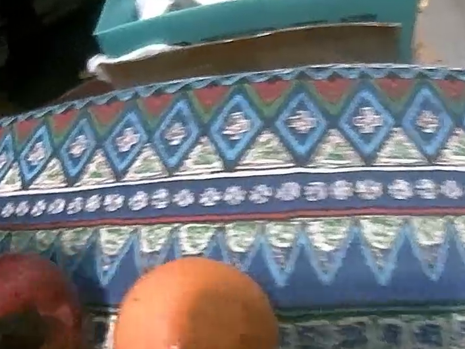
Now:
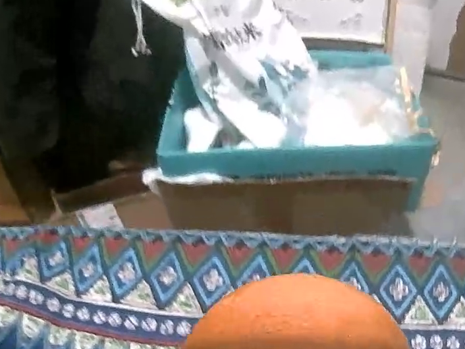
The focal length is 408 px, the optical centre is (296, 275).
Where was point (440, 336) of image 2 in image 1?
[432, 180]
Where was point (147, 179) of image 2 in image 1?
[92, 66]
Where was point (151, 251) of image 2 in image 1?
[61, 123]
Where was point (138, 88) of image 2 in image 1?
out of view
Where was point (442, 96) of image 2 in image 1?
out of view
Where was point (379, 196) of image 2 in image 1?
[360, 49]
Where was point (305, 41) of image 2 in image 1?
out of view
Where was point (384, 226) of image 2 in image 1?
hidden
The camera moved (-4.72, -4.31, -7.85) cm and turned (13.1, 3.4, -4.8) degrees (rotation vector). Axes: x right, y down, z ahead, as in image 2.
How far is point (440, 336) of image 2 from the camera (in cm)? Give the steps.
Match in image 1: (432, 180)
Lens distortion: too large to triangulate
Estimated depth ≈ 29.1 cm
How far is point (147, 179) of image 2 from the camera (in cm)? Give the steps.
Match in image 1: (92, 66)
Lens distortion: too large to triangulate
Estimated depth ≈ 49.1 cm
